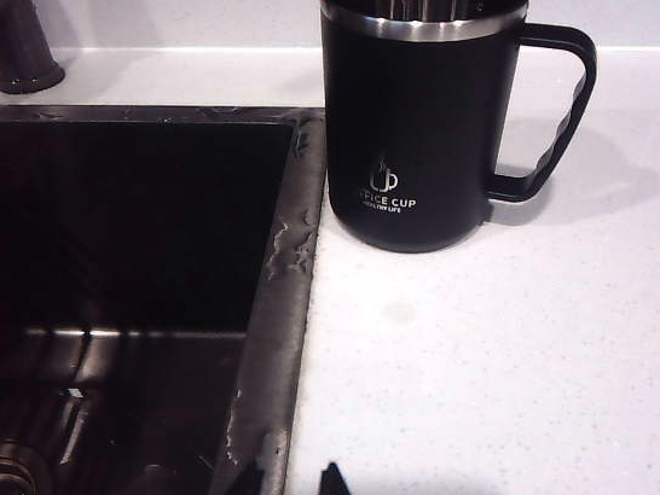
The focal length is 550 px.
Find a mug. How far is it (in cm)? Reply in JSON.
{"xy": [418, 91], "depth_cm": 21.1}
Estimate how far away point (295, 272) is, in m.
0.259
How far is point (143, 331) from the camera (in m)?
0.492
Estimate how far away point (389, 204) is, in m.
0.250
